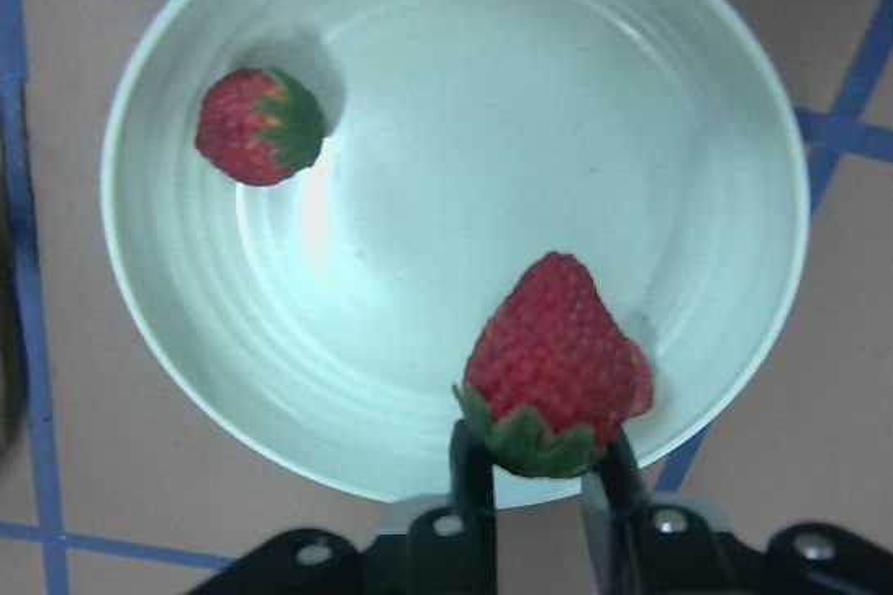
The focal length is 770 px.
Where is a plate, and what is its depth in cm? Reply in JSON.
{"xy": [534, 87], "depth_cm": 21.5}
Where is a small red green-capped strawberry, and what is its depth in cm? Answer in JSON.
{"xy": [262, 125], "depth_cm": 19.6}
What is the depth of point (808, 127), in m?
0.226
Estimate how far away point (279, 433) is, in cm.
25.9
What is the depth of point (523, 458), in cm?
13.7
